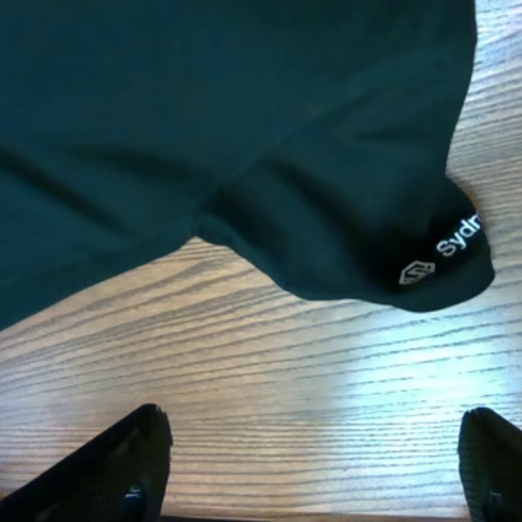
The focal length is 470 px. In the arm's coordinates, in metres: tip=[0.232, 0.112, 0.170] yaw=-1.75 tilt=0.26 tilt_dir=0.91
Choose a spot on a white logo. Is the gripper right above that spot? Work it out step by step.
White logo: pixel (442, 250)
Spot straight below the gripper: (387, 230)
Error right in the picture ≈ 0.028 m
Error up in the picture ≈ -0.005 m
Picture right, in the arm's axes = (cos(yaw), sin(yaw)) = (cos(-1.75), sin(-1.75)) = (-0.178, -0.984)
Picture up, in the arm's axes = (-sin(yaw), cos(yaw)) = (0.984, -0.178)
Move = error right · picture right + error up · picture up = 0.028 · (-0.178, -0.984) + (-0.005) · (0.984, -0.178) = (-0.010, -0.027) m
Target = tip + move = (0.232, 0.112) + (-0.010, -0.027) = (0.222, 0.085) m
Distance to move = √((-0.010)² + (-0.027)²) = 0.029 m
Lined up (within 0.02 m)? 0.029 ≥ 0.02, so no
